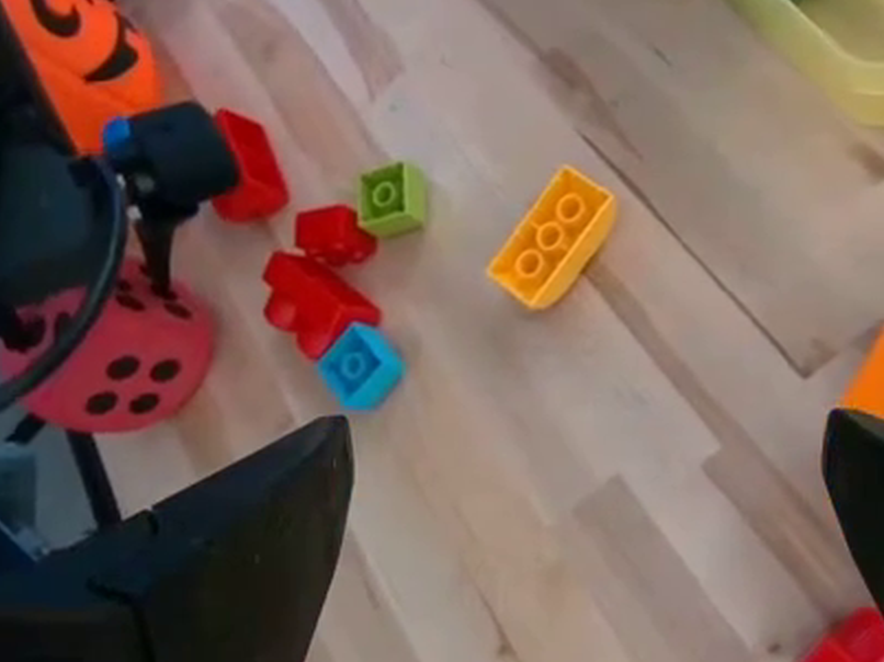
<question>In a horizontally flipped copy of this photo, is the green block at pixel (393,185) to the left or right of the pink-red die at pixel (130,378)?</question>
<answer>left</answer>
<question>To slide the pink-red die at pixel (130,378) away from the green block at pixel (393,185), which way do I push it, left or right, from the camera's view?</question>
<answer>left</answer>
